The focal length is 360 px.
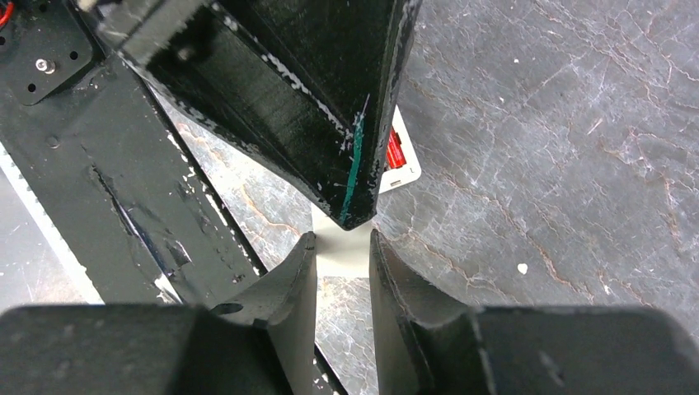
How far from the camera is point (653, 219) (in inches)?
8.93

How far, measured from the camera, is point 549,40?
0.743 ft

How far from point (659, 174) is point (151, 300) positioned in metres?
0.36

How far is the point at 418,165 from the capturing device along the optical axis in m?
0.22

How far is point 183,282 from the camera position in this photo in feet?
0.85

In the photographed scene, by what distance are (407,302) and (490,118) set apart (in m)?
0.19

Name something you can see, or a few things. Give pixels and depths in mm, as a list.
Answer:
- small flat white plastic strip (343, 256): 152 mm

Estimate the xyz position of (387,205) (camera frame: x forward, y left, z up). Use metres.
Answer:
(0.243, -0.027, -0.005)

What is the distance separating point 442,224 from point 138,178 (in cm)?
22.0

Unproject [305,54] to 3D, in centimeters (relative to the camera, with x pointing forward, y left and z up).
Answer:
(8.4, 1.0, 3.4)

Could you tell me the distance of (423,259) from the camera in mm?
243

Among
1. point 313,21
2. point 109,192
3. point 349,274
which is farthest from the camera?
point 109,192

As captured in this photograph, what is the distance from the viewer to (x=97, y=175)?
0.26 meters

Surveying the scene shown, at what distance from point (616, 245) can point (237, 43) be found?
260 millimetres

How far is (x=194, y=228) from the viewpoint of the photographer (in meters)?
0.26

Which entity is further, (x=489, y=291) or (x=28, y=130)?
(x=28, y=130)

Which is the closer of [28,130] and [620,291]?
[620,291]

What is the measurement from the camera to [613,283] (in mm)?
232
